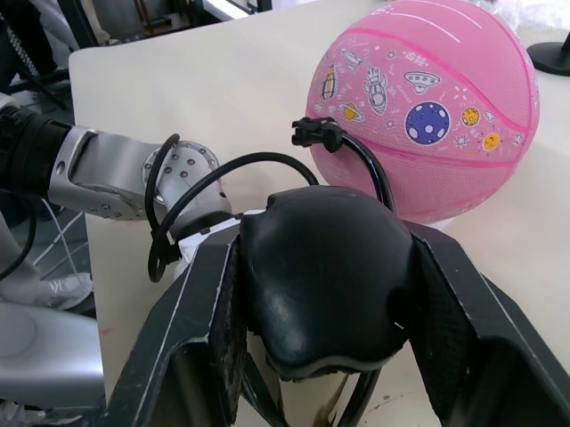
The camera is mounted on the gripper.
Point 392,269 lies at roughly 0.071 meters from the camera.
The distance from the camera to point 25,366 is 0.343 meters.
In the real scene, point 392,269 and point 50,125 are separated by 0.260 meters, point to point.
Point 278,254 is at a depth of 0.072 meters.
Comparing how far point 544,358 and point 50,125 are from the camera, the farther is point 50,125.
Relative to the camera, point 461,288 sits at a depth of 0.063 meters.
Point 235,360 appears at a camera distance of 0.069 meters.
